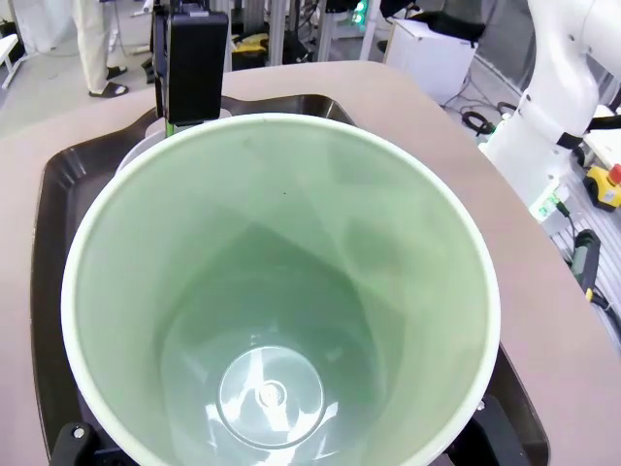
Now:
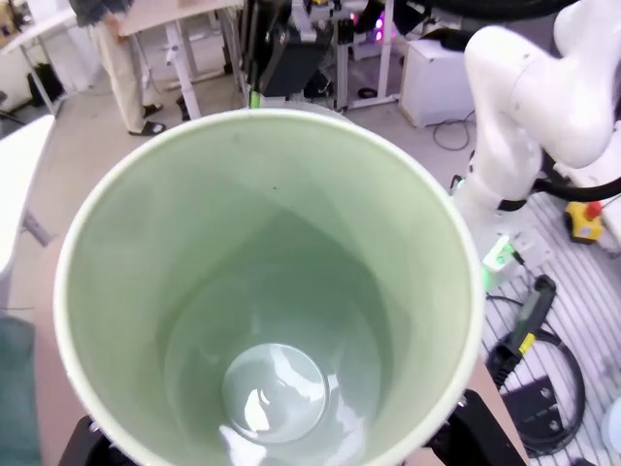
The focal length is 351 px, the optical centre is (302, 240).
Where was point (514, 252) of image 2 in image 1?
[558, 203]
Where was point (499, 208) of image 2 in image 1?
[558, 142]
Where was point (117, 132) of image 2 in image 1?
[78, 94]
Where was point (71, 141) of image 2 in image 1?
[27, 101]
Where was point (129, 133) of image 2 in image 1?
[89, 94]
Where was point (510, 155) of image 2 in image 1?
[577, 84]
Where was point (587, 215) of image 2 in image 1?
[611, 179]
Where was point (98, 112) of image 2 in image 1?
[58, 72]
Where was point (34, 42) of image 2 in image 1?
out of view
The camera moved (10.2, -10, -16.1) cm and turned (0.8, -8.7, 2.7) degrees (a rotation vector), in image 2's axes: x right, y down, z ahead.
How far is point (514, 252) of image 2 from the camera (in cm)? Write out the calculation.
Same point in image 1: (558, 203)
Lens distortion: too large to triangulate
Depth by eye ≈ 56.8 cm
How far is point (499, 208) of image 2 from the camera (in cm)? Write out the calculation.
Same point in image 1: (558, 142)
Lens distortion: too large to triangulate
Depth by eye ≈ 49.4 cm
